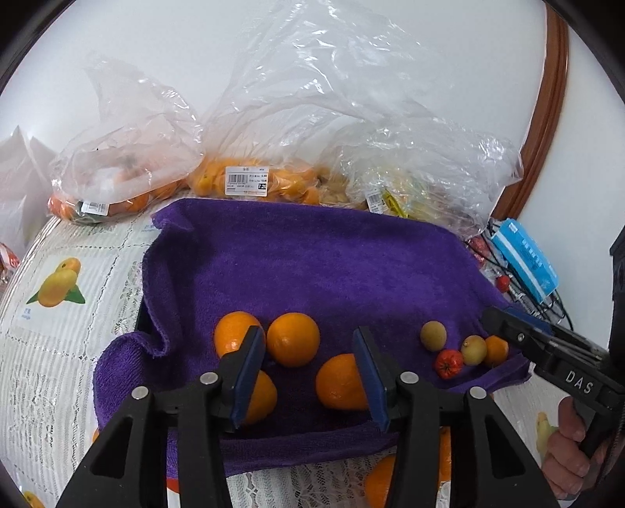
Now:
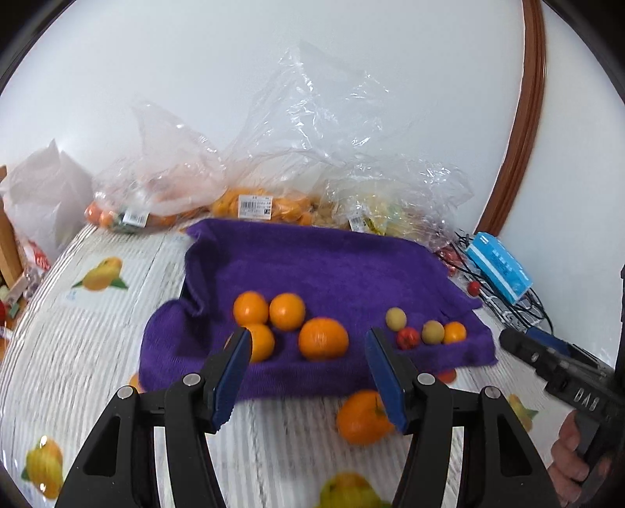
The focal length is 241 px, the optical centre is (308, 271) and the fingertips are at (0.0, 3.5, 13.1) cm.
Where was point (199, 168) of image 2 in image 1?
[166, 131]
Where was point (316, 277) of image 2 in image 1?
[328, 275]
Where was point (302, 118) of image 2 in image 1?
[315, 52]
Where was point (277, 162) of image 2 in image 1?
[275, 120]
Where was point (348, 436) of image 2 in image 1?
[376, 497]
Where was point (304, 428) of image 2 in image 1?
[321, 499]
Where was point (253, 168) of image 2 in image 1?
[242, 129]
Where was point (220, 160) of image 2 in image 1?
[195, 119]
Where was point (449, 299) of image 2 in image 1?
[485, 301]
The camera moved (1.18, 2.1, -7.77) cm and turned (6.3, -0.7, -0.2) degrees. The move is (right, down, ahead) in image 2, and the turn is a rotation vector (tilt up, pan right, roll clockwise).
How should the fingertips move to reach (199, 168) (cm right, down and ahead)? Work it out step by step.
In image 1: (166, 131)
Lens distortion: too large to triangulate
Depth by eye ≈ 23.9 cm
Right of the camera ≈ -12.7 cm
Down from the camera ≈ -11.9 cm
Offset = (right, down, depth) − fingertips = (-12.7, -11.9, 23.9) − (0.0, 3.5, 13.1) = (-12.7, -15.4, 10.8) cm
Between the fingers? no
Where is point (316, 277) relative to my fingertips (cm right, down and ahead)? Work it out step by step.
In image 1: (328, 275)
Lens distortion: small
Corrected for the turn = (328, 275) rotated by (-6.3, 0.7, 0.2) degrees = (331, 302)
Disparity in y = 302 − 277 = 25 px
Pixels from centre = 302 − 271 = 31 px
Depth = (focal length × move down − pixels from centre × move ahead) / disparity = (241 × 2.1 − 31 × (-7.77)) / 25 = (506.1 − (-240.87)) / 25 = 746.97 / 25 = 29.9 cm
Right of the camera = (x − centre x) × depth / focal length = (316 − 308) × 29.9 / 241 = 1.0 cm
Down from the camera = (y − centre y) × depth / focal length = (277 − 271) × 29.9 / 241 = 0.7 cm
Offset = (right, down, depth) − fingertips = (1.0, 0.7, 29.9) − (0.0, 3.5, 13.1) = (1.0, -2.8, 16.8) cm
Between the fingers? no
